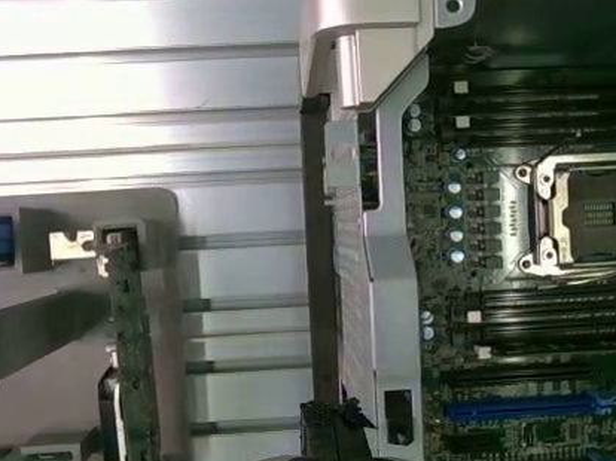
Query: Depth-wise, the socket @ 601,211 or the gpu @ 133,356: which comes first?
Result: the gpu
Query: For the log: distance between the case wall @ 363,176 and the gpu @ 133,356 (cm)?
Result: approx. 16.8 centimeters
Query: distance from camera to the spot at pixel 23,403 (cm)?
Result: approx. 36.2 centimeters
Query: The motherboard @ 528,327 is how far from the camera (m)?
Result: approx. 0.358 meters
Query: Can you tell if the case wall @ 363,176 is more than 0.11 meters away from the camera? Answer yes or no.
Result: yes
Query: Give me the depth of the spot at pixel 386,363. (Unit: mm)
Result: approx. 206 millimeters
